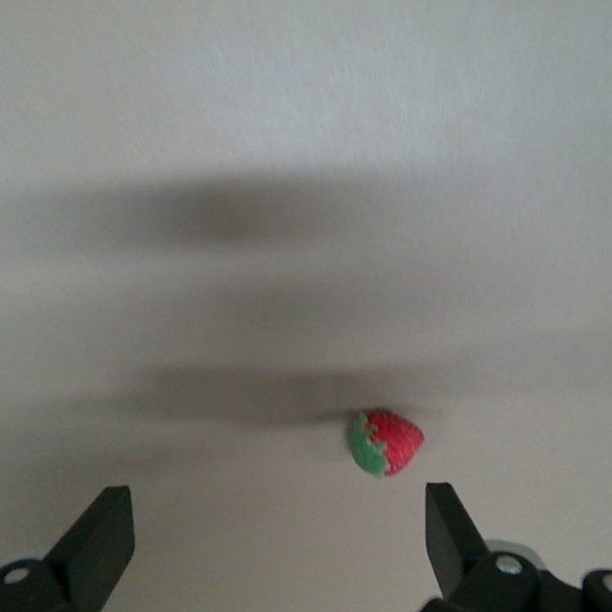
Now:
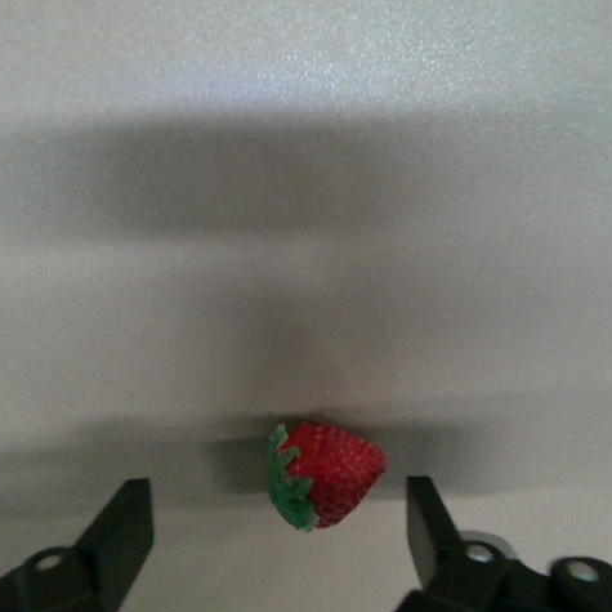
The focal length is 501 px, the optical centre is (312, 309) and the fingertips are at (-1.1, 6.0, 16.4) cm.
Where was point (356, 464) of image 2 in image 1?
[409, 436]
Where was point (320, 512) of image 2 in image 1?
[391, 463]
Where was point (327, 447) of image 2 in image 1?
[392, 427]
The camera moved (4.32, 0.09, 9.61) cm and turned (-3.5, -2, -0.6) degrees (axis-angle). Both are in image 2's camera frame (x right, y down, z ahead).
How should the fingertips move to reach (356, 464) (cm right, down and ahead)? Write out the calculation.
In image 1: (409, 436)
Lens distortion: small
With the camera's turn undone = (409, 436) rotated by (3.5, 2, 0.6) degrees = (425, 406)
Disparity in x = 425 − 356 = 69 px
Pixels from centre = 425 − 312 = 113 px
Depth = (focal length × move right − pixels from centre × move ahead) / disparity = (501 × 4.32 − 113 × 9.61) / 69 = (2164.32 − 1085.93) / 69 = 1078.39 / 69 = 15.6 cm
Right of the camera = (x − centre x) × depth / focal length = (356 − 312) × 15.6 / 501 = 1.4 cm
Down from the camera = (y − centre y) × depth / focal length = (464 − 309) × 15.6 / 501 = 4.8 cm
From the fingertips = (right, down, depth) − fingertips = (1.4, 4.8, 15.6) − (-1.1, 6.0, 16.4) = (2.5, -1.2, -0.8) cm
Between the fingers? maybe
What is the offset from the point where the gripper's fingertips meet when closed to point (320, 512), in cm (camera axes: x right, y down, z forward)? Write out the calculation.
In image 1: (391, 463)
Lens distortion: small
With the camera's turn undone = (391, 463) rotated by (3.5, 2, 0.6) degrees = (406, 432)
Disparity in x = 406 − 320 = 86 px
Pixels from centre = 406 − 312 = 94 px
Depth = (focal length × move right − pixels from centre × move ahead) / disparity = (501 × 4.32 − 94 × 9.61) / 86 = (2164.32 − 903.34) / 86 = 1260.98 / 86 = 14.7 cm
Right of the camera = (x − centre x) × depth / focal length = (320 − 312) × 14.7 / 501 = 0.2 cm
Down from the camera = (y − centre y) × depth / focal length = (512 − 309) × 14.7 / 501 = 6.0 cm
From the fingertips = (right, down, depth) − fingertips = (0.2, 6.0, 14.7) − (-1.1, 6.0, 16.4) = (1.3, 0.0, -1.7) cm
Between the fingers? yes
